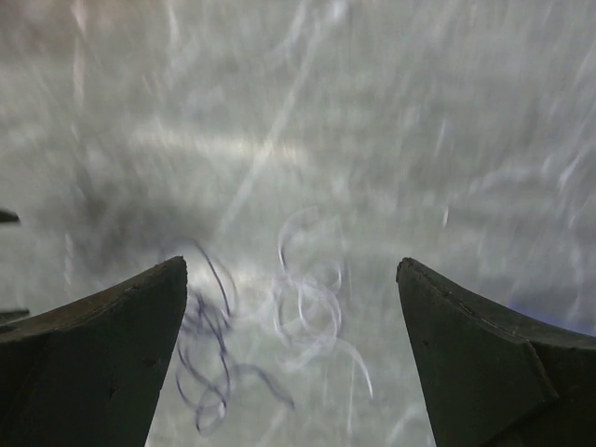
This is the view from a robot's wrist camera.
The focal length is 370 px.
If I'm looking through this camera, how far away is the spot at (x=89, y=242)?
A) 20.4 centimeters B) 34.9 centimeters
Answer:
B
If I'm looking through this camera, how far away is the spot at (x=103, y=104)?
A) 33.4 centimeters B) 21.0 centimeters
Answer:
A
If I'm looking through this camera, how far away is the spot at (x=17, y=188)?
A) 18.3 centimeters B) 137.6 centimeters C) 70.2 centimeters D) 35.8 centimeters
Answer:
D
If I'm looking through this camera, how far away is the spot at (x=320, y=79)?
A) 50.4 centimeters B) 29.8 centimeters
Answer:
B
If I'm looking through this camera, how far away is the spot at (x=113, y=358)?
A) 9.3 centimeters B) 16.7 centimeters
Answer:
A
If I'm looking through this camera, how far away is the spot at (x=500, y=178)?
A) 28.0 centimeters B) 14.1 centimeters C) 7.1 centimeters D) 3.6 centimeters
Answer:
A
